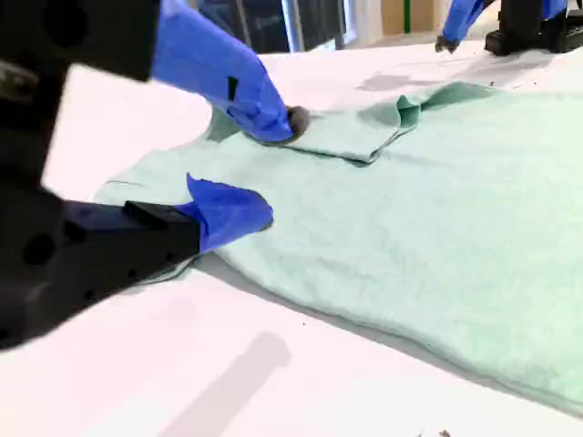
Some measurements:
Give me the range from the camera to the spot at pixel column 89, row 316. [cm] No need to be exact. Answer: Approx. 17 centimeters.
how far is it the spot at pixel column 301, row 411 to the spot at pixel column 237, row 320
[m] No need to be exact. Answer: Approx. 0.05 meters.
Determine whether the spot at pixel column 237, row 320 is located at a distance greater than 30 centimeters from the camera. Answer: Nope.
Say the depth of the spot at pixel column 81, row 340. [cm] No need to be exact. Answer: Approx. 16 centimeters.
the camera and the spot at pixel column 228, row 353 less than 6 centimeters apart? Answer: Nope.
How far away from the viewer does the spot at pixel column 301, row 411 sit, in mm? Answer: Approx. 118 millimeters.
